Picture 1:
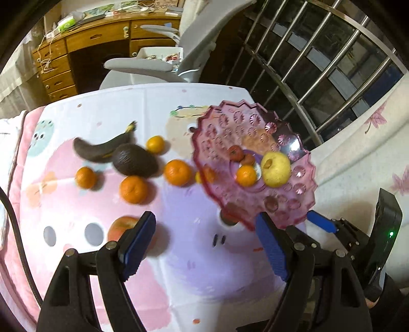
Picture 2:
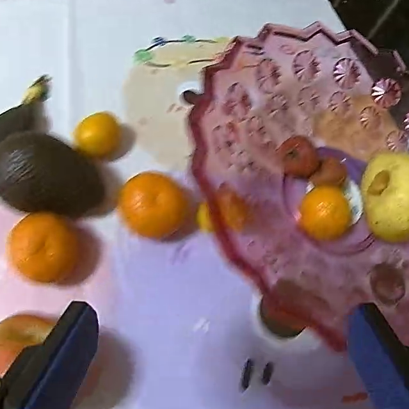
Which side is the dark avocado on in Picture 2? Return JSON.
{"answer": "left"}
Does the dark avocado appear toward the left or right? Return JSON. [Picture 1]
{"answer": "left"}
